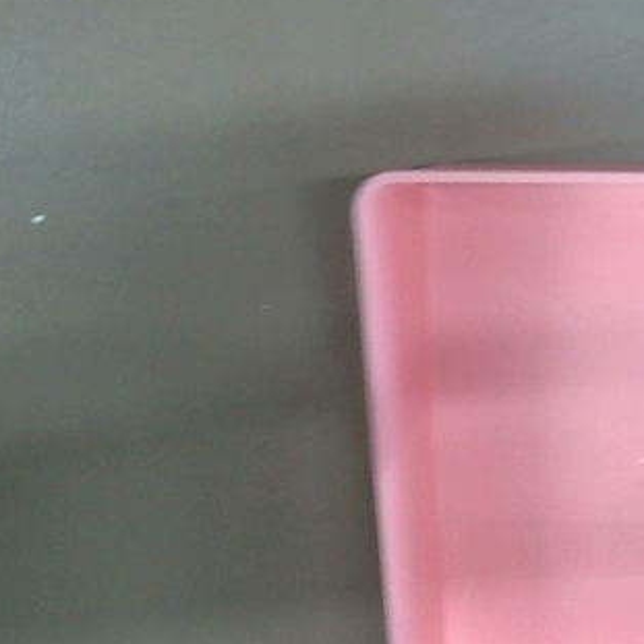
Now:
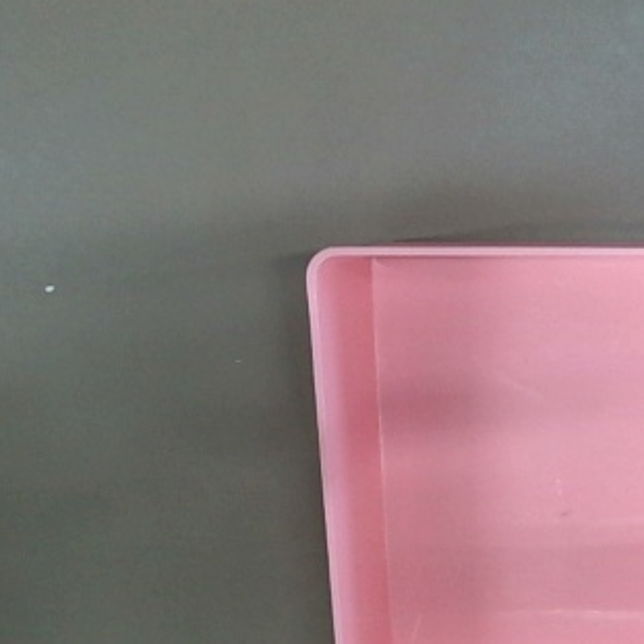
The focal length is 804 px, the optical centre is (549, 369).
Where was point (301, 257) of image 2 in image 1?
[343, 182]
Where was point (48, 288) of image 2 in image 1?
[36, 218]
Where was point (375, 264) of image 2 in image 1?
[432, 191]
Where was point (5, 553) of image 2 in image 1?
[8, 521]
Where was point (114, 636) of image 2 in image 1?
[136, 611]
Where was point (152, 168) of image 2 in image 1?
[155, 69]
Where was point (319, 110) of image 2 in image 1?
out of view
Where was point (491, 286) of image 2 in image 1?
[570, 217]
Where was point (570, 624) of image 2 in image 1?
out of view
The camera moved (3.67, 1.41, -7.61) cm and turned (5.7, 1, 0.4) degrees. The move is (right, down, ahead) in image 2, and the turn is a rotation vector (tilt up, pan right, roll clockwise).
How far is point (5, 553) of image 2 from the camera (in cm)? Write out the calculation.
Match in image 1: (8, 521)
Lens distortion: too large to triangulate
Depth ≈ 50.8 cm
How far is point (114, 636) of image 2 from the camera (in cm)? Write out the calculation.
Match in image 1: (136, 611)
Lens distortion: small
Corrected for the turn = (136, 611) rotated by (-5.7, -1, -0.4) degrees = (105, 707)
Disparity in y = 707 - 636 = 71 px
Pixels from centre = 707 - 369 = 338 px
Depth = (focal length * move down - pixels from centre * move ahead) / disparity = (804 * 1.41 - 338 * (-7.61)) / 71 = (1133.64 - (-2572.18)) / 71 = 3705.82 / 71 = 52.2 cm
